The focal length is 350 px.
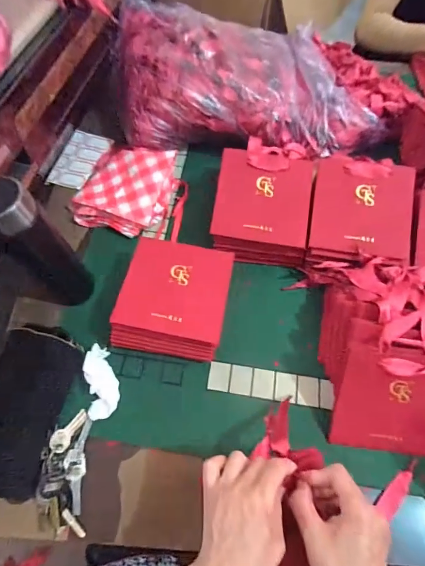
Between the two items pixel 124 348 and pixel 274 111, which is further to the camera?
pixel 274 111

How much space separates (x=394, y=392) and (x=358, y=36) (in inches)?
37.79

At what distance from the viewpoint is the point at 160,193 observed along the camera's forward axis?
1.933ft

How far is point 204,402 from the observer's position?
483mm

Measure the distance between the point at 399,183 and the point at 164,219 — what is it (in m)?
0.368

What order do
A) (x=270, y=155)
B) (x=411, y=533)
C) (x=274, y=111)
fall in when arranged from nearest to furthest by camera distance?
1. (x=411, y=533)
2. (x=270, y=155)
3. (x=274, y=111)

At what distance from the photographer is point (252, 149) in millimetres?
545

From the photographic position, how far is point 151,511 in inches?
16.82

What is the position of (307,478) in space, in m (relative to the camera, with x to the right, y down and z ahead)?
(0.099, 0.204, 0.370)

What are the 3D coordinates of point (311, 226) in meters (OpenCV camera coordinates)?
(0.145, -0.084, 0.521)

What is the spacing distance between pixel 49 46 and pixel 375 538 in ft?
2.124

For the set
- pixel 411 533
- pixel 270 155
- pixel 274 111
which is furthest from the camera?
pixel 274 111

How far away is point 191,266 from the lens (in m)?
0.497

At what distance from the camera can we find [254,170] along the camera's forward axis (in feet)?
1.759

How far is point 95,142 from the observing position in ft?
2.236

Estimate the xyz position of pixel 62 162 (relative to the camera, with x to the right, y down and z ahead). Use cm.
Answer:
(-27.7, -22.2, 65.4)

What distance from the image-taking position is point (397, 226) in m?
0.505

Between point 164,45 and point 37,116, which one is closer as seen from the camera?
point 37,116

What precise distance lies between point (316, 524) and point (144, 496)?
211mm

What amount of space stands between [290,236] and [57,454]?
0.422 metres

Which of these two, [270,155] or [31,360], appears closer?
[31,360]

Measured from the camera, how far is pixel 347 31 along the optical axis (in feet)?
3.547

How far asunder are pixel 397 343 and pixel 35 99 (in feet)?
1.763
